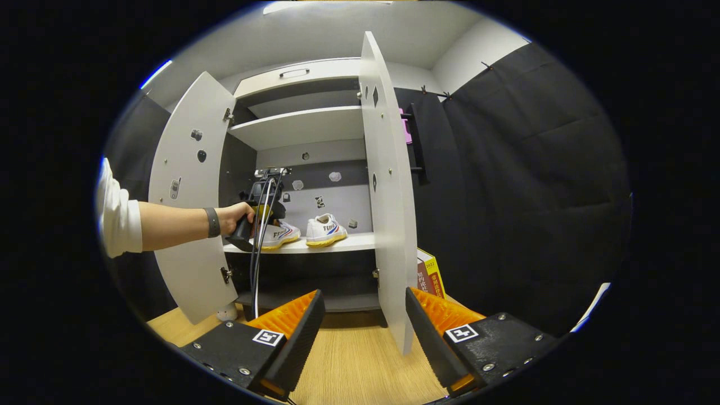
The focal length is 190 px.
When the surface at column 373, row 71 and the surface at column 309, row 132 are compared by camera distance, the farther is the surface at column 309, row 132.
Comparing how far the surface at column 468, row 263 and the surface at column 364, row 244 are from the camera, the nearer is the surface at column 364, row 244.
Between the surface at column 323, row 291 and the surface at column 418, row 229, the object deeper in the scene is the surface at column 418, row 229.
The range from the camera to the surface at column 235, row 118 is 48.1 cm.
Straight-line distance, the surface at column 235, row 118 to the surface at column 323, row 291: 79.4 cm.
